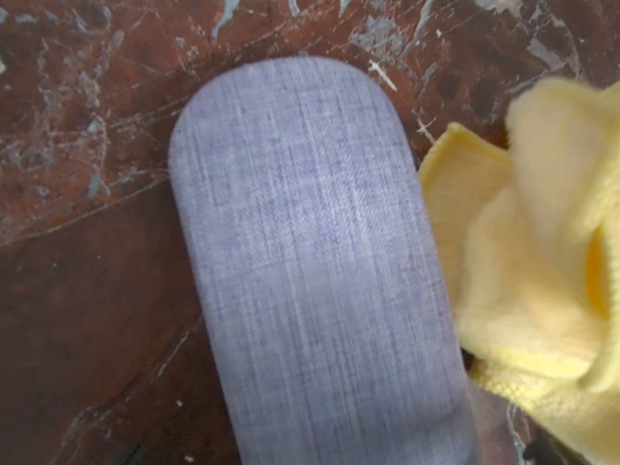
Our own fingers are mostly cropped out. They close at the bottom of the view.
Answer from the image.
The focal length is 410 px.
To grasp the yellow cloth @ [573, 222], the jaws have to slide right.
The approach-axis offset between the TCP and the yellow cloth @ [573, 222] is 0.018 meters.
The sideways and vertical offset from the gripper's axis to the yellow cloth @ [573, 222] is 0.051 meters right and 0.050 meters up.
